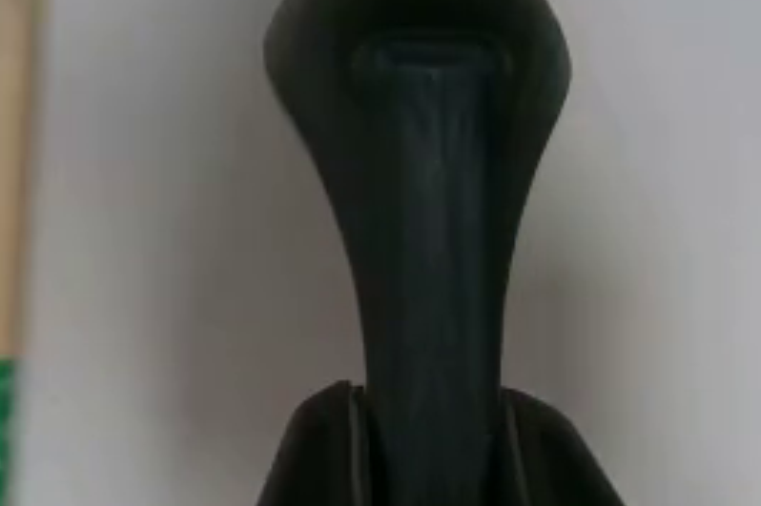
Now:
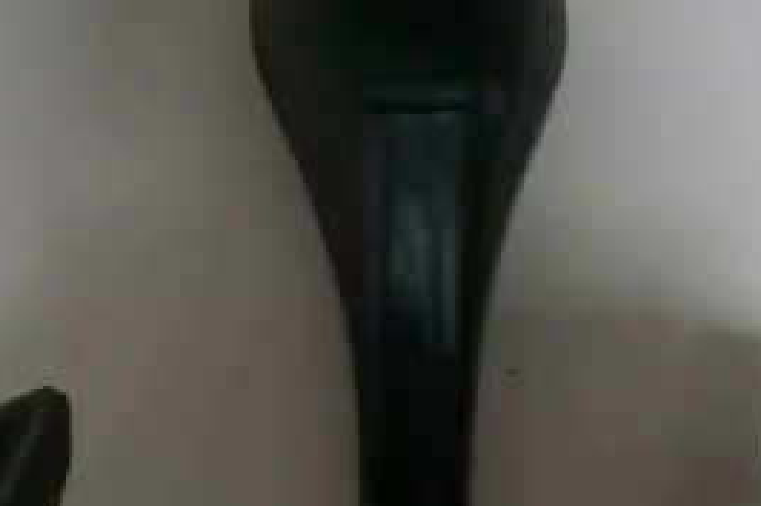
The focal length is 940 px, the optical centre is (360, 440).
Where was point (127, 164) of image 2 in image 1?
[247, 258]
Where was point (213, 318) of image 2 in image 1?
[304, 366]
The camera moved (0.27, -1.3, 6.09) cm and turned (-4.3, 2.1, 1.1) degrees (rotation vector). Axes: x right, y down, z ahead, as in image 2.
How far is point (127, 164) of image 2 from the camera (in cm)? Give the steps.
Match in image 1: (247, 258)
Lens distortion: small
Without the rotation = (247, 258) rotated by (4.3, -2.1, -1.1) degrees = (205, 185)
Parallax in x = 205 - 127 = 78 px
Pixels from centre = 205 - 360 = -155 px
Depth = (focal length * move right - pixels from centre * move ahead) / parallax = (940 * 0.27 - (-155) * 6.09) / 78 = (253.8 - (-943.95)) / 78 = 1197.75 / 78 = 15.4 cm
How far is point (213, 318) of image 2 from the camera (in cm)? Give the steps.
Match in image 1: (304, 366)
Lens distortion: small
Without the rotation = (304, 366) rotated by (4.3, -2.1, -1.1) degrees = (267, 296)
Parallax in x = 267 - 213 = 54 px
Pixels from centre = 267 - 360 = -93 px
Depth = (focal length * move right - pixels from centre * move ahead) / parallax = (940 * 0.27 - (-93) * 6.09) / 54 = (253.8 - (-566.37)) / 54 = 820.17 / 54 = 15.2 cm
